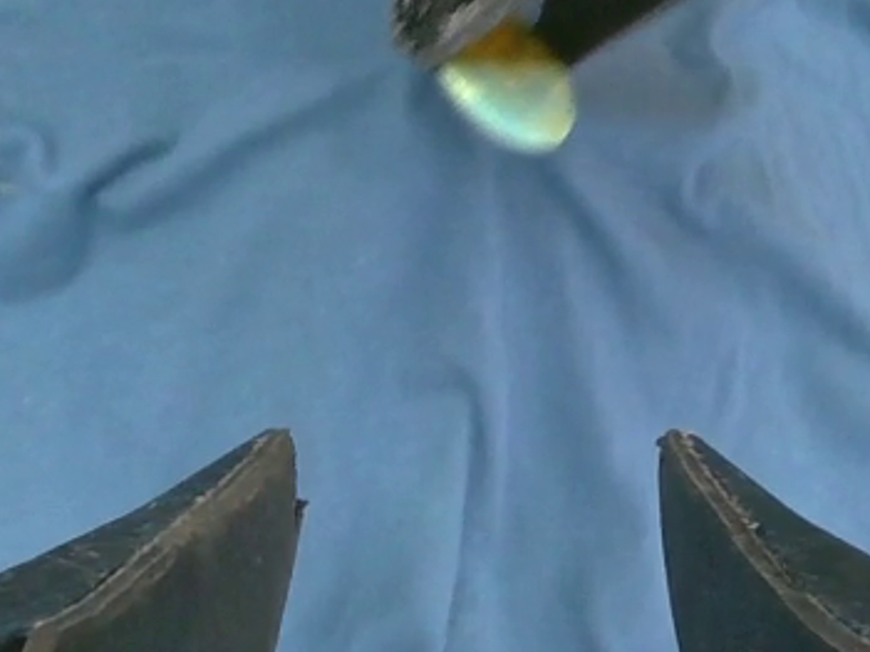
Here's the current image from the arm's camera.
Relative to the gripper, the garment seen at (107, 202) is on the left.
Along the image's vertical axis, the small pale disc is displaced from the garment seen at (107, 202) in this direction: up.
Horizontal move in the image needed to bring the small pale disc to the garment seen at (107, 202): left.
